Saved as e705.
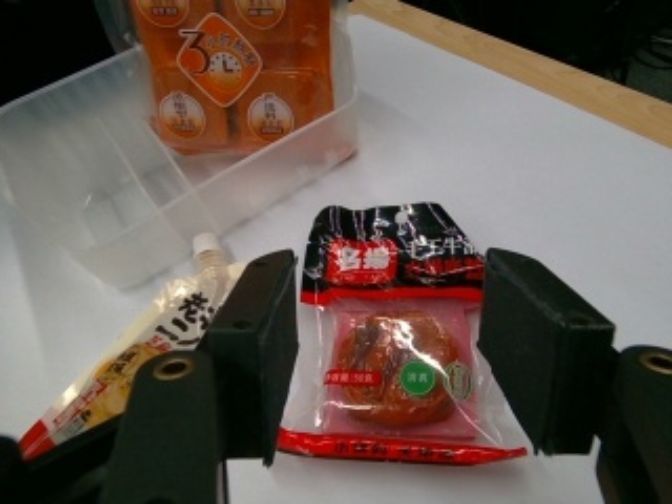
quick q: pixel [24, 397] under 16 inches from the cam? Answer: yes
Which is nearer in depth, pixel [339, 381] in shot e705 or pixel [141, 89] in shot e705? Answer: pixel [339, 381] in shot e705
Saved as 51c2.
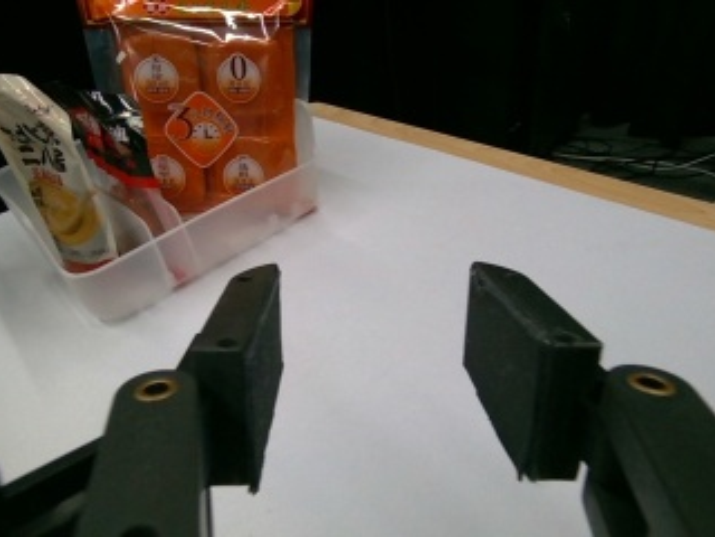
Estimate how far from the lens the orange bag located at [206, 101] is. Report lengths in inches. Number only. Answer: 15.6
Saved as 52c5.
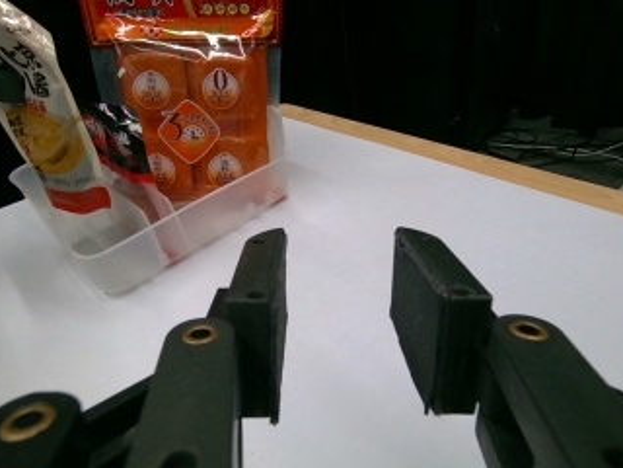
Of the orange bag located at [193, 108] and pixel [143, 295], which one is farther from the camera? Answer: orange bag located at [193, 108]
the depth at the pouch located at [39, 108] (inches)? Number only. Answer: 11.7
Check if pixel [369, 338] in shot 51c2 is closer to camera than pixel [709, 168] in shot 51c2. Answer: yes
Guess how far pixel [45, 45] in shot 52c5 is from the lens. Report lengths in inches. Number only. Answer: 10.5
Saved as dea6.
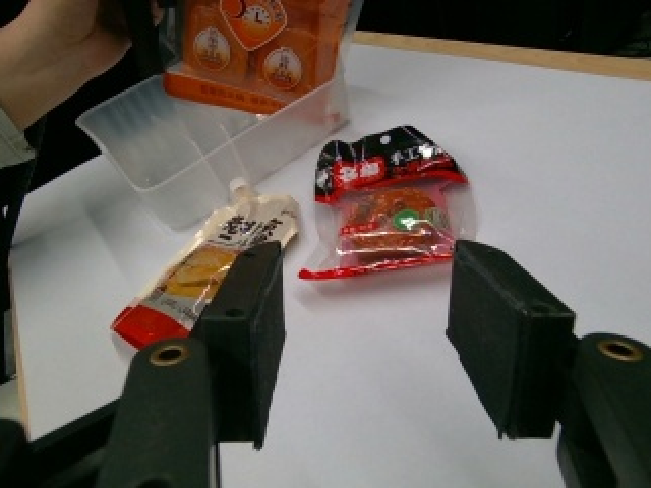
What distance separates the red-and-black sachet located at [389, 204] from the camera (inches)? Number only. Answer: 11.7
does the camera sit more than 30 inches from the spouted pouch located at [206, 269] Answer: no
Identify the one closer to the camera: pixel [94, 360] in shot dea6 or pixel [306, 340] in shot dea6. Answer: pixel [306, 340] in shot dea6
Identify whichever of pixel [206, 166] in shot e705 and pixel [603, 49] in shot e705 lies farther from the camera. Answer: pixel [603, 49] in shot e705
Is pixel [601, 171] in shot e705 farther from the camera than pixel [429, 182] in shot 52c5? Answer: no
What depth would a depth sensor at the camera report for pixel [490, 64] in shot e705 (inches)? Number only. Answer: 17.6
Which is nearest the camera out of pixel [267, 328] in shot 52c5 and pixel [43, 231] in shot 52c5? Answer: pixel [267, 328] in shot 52c5
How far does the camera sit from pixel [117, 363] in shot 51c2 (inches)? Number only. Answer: 12.4
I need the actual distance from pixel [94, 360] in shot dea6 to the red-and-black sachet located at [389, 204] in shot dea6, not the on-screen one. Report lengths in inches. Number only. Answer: 9.0
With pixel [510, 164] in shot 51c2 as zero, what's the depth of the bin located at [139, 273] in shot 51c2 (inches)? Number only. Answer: -7.0
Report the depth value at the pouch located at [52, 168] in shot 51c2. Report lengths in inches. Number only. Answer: 12.8
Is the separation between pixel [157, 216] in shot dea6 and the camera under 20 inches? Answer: yes
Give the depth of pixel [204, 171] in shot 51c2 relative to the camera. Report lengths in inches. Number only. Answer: 16.2
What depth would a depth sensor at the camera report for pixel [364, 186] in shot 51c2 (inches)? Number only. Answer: 18.6
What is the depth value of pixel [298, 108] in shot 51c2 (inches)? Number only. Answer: 16.2
